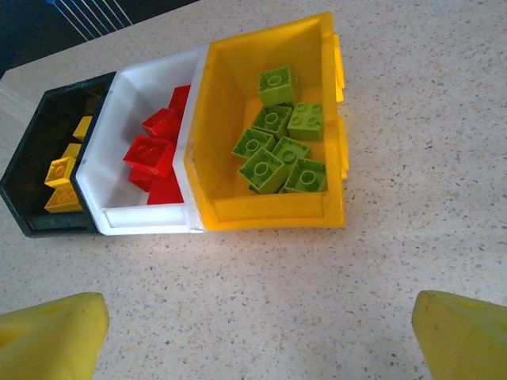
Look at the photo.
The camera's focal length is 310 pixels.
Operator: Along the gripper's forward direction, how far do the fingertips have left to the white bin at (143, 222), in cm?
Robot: 18.2 cm
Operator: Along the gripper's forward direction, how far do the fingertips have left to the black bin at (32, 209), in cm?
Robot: 24.5 cm
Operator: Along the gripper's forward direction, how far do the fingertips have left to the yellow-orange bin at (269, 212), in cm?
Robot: 14.7 cm
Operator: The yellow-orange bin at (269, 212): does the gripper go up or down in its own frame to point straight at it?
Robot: down
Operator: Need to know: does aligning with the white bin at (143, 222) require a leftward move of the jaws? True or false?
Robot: true
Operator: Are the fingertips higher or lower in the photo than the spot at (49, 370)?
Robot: higher
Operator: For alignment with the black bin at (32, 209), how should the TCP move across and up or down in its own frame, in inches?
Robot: 10.4 in left, 4.1 in down
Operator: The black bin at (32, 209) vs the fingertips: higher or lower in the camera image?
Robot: higher
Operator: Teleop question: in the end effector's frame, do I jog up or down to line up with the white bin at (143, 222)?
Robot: down
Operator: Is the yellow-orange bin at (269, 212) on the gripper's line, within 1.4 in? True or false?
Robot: false
